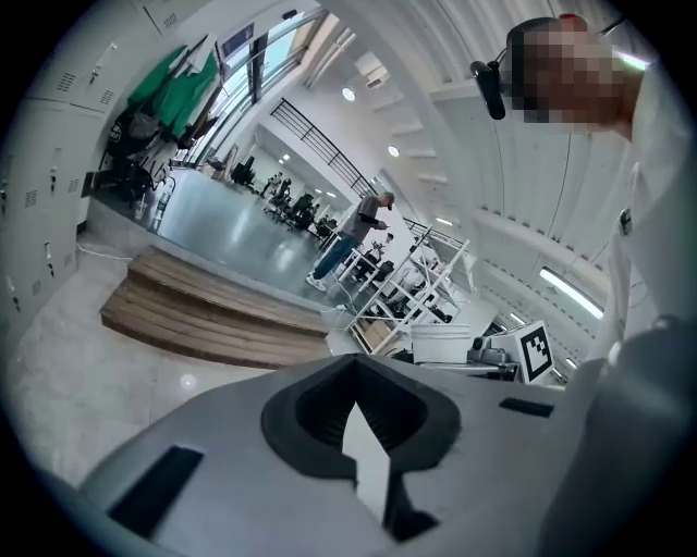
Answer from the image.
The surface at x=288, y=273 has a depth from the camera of 207 cm.
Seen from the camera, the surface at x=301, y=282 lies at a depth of 212 cm.
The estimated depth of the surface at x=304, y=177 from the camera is 613 cm.
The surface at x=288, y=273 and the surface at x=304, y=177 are 588 cm apart.
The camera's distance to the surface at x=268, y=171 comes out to 538 cm.
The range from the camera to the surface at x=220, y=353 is 82 cm.
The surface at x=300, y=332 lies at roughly 152 cm from the camera.
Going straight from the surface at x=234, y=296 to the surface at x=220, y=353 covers 50 cm.
